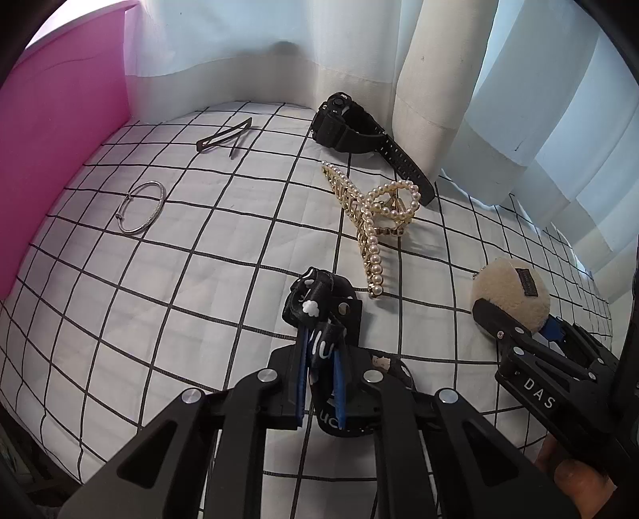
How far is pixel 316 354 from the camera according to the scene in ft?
0.319

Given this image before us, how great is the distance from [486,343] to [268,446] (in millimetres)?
162

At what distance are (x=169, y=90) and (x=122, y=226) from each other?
0.175 m

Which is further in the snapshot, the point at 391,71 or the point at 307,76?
the point at 307,76

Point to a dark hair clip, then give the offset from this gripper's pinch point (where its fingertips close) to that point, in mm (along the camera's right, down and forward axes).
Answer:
(223, 138), offset (-93, -161, 72)

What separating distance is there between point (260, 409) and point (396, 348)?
0.096 metres

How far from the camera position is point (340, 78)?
185 mm

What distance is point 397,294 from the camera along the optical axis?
152 millimetres

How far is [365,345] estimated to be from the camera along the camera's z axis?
0.133 m

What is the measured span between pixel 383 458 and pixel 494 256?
21.6 cm

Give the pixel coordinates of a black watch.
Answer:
(348,123)

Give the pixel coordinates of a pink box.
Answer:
(59, 152)

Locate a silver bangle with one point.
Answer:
(141, 208)

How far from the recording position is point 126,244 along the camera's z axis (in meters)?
0.135

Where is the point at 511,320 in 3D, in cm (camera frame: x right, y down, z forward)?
(11.9, 3.3, 11.4)

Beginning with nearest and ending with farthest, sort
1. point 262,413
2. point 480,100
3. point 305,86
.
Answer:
point 262,413 → point 480,100 → point 305,86

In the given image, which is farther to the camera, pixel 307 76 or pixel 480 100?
pixel 307 76

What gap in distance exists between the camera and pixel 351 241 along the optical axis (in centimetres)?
16.6

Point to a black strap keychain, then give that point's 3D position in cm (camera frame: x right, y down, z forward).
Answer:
(315,307), at (-0.2, 1.9, 11.4)

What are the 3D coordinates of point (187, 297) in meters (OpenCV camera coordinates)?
(-0.077, 0.018, 0.128)

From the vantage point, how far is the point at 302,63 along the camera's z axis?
20.8 cm

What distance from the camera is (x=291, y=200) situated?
0.174 m
